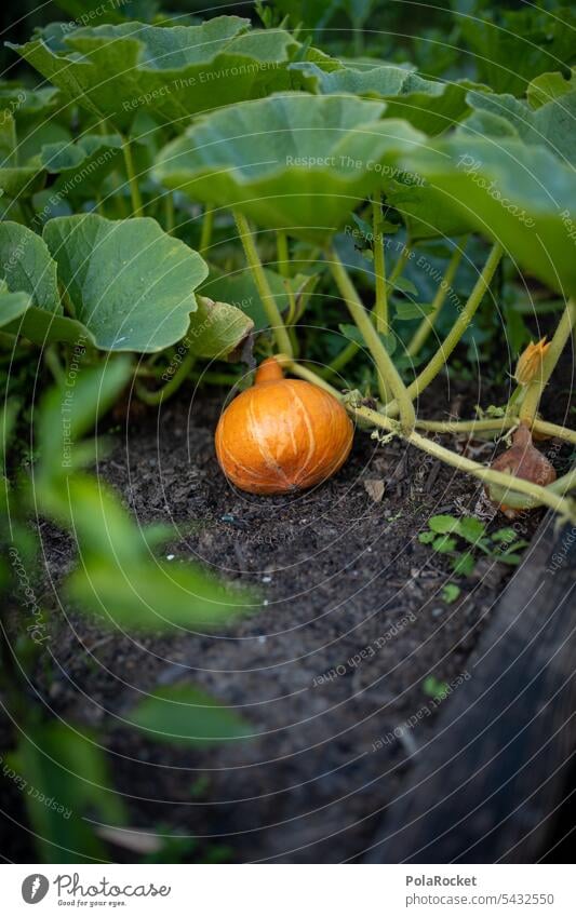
The point at (423, 662) has a depth from the camera of 1.28 m.
The camera is separated from the point at (69, 695) by 1.30 m.
Along the camera's viewing axis, the point at (520, 722) is 1.19 m out.
